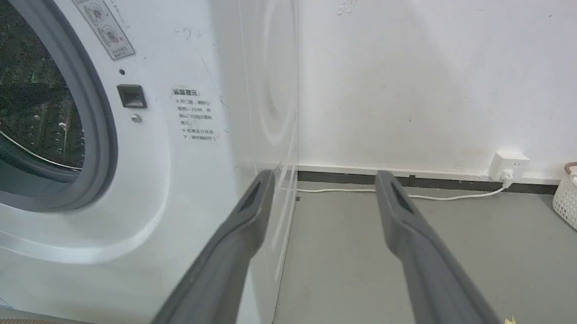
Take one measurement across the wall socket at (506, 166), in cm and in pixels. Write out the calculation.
True span ≈ 10.8 cm
Opposite edges: (492, 160), (522, 173)
Apparent span = √((522 - 492)² + (173 - 160)²) = 33 px
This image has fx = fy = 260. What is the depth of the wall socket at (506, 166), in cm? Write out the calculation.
Distance = focal length × true span / apparent span = 260 × 10.8 / 33 = 85.1 cm
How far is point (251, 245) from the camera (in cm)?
8.2
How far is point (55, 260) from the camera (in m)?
0.358
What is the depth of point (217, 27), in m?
0.185
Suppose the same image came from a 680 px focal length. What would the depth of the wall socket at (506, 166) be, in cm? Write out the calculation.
Distance = focal length × true span / apparent span = 680 × 10.8 / 33 = 222.5 cm
